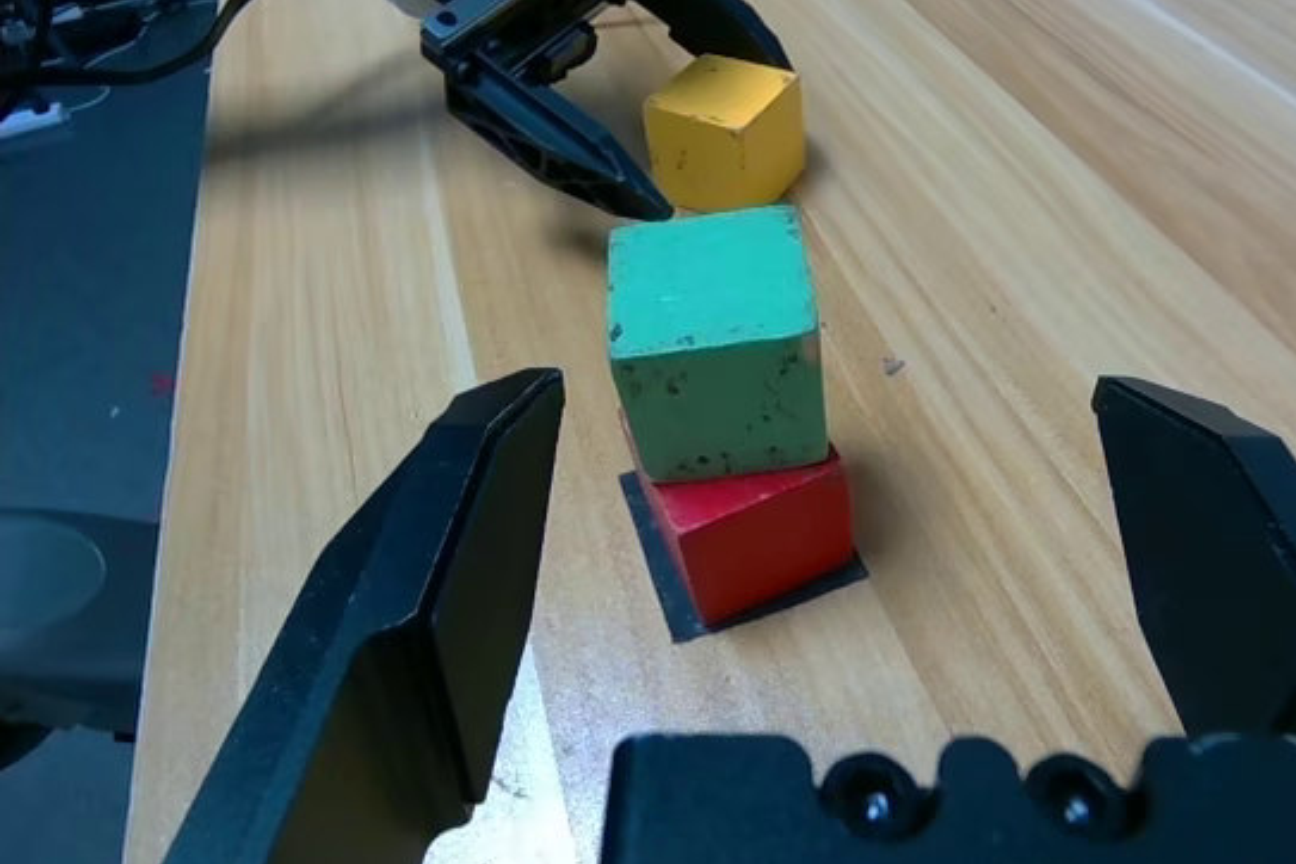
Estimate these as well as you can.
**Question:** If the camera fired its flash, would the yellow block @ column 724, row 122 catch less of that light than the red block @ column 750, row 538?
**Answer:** yes

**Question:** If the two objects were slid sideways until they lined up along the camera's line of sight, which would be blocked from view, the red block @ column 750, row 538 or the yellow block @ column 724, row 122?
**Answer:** the yellow block

